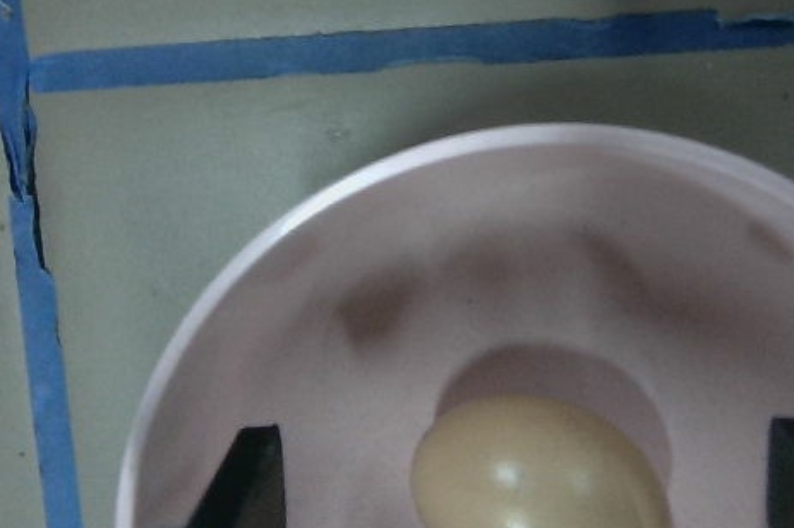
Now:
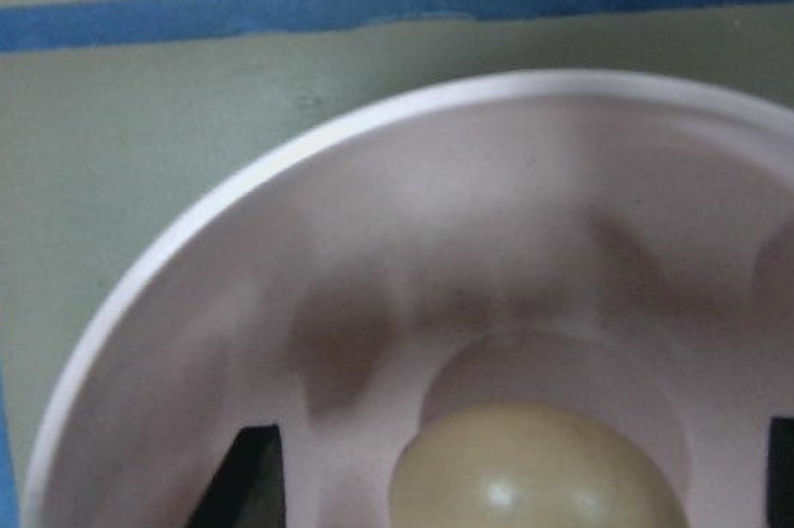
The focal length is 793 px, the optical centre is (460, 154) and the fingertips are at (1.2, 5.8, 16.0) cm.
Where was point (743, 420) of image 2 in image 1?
[717, 413]
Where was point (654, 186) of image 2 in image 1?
[638, 211]
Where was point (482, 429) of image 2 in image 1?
[488, 420]
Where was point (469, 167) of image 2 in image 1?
[479, 197]
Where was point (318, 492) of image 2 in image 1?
[346, 479]
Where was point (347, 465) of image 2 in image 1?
[372, 454]
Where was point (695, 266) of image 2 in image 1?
[675, 281]
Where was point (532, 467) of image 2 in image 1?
[532, 450]
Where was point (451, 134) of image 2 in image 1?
[466, 172]
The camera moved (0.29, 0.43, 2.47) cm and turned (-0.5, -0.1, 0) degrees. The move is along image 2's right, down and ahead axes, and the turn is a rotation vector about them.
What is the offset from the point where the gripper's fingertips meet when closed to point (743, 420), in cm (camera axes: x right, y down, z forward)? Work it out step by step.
Same point in image 1: (717, 413)
Lens distortion: small
Corrected for the turn = (717, 413) rotated by (0.5, 0.1, 0) degrees = (718, 406)
Disparity in x = 718 − 743 = -25 px
Pixels from centre = 718 − 460 = 258 px
Depth = (focal length × move right − pixels from centre × move ahead) / disparity = (793 × 0.29 − 258 × 2.47) / (-25) = (229.97 − 637.26) / (-25) = -407.29 / (-25) = 16.3 cm
Right of the camera = (x − centre x) × depth / focal length = (743 − 460) × 16.3 / 793 = 5.8 cm
Down from the camera = (y − centre y) × depth / focal length = (420 − 154) × 16.3 / 793 = 5.5 cm
From the fingertips = (right, down, depth) − fingertips = (5.8, 5.5, 16.3) − (1.2, 5.8, 16.0) = (4.6, -0.3, 0.3) cm
Is that point where the fingertips would close? maybe
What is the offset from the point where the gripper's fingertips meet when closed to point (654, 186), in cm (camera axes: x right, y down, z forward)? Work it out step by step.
Same point in image 1: (638, 211)
Lens distortion: small, but there's too little parallax to triangulate reliably
Depth ≈ 15.4 cm
Right of the camera = (x − centre x) × depth / focal length = (654 − 460) × 15.4 / 793 = 3.8 cm
Down from the camera = (y − centre y) × depth / focal length = (186 − 154) × 15.4 / 793 = 0.6 cm
From the fingertips = (right, down, depth) − fingertips = (3.8, 0.6, 15.4) − (1.2, 5.8, 16.0) = (2.6, -5.2, -0.6) cm
Is that point where the fingertips would close? no
